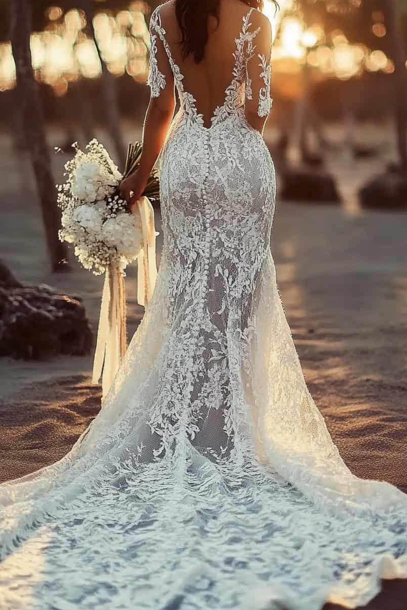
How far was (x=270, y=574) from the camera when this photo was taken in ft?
9.69

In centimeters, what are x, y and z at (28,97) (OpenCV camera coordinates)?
(-207, -247, 1029)

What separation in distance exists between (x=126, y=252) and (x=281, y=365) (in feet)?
3.07

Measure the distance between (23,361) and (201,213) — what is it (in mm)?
2878

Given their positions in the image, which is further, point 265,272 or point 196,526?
point 265,272

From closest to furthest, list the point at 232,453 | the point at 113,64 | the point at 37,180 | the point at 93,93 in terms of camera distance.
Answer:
the point at 232,453
the point at 37,180
the point at 113,64
the point at 93,93

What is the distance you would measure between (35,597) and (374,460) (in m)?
2.16

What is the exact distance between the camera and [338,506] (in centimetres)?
340

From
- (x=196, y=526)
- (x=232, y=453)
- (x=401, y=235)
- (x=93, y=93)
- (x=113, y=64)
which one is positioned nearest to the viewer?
(x=196, y=526)

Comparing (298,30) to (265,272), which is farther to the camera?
(298,30)

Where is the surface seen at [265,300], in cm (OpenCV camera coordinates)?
(30, -2, 415)

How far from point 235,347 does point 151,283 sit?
0.76 m

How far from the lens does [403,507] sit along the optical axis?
11.0 ft

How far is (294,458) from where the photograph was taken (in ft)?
12.4

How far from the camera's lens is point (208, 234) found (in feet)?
13.2

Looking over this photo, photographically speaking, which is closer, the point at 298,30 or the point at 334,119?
the point at 298,30

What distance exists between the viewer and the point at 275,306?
13.7ft

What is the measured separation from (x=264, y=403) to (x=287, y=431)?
16 centimetres

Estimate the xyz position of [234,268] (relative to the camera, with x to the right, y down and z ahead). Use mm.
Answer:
(142, -172, 4051)

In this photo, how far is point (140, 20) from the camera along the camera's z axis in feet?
85.6

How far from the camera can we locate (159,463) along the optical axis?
384cm

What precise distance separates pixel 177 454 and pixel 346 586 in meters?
1.15

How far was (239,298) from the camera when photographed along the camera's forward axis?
4.05 m
